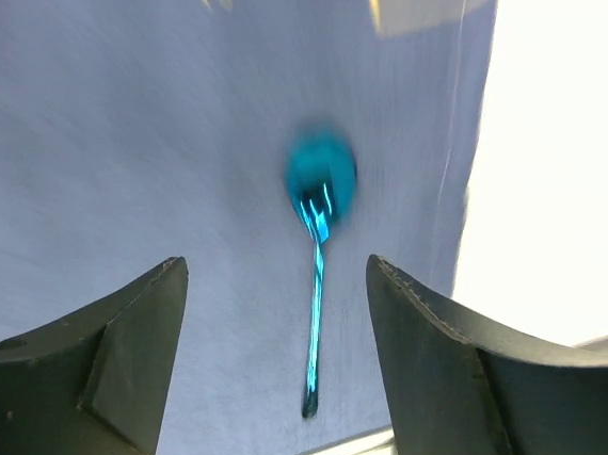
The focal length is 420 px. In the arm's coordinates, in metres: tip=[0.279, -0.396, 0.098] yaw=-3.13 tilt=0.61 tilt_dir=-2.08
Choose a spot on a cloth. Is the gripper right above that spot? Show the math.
Cloth: pixel (111, 117)
Where the gripper would land: (231, 207)
Error right in the image ~ -0.050 m
Error up in the image ~ 0.048 m
Image right, in the arm's axes = (cos(yaw), sin(yaw)) = (cos(-3.13), sin(-3.13)) = (-1.000, -0.012)
Image up, in the arm's axes = (-sin(yaw), cos(yaw)) = (0.012, -1.000)
Move = error right * image right + error up * image up = -0.050 * (-1.000, -0.012) + 0.048 * (0.012, -1.000) = (0.051, -0.047) m
New position = tip + move = (0.279, -0.396) + (0.051, -0.047) = (0.330, -0.443) m
Length of the move = sqrt(0.051**2 + (-0.047)**2) = 0.069 m
Lined up (within 0.02 m)? 0.069 >= 0.02, so no
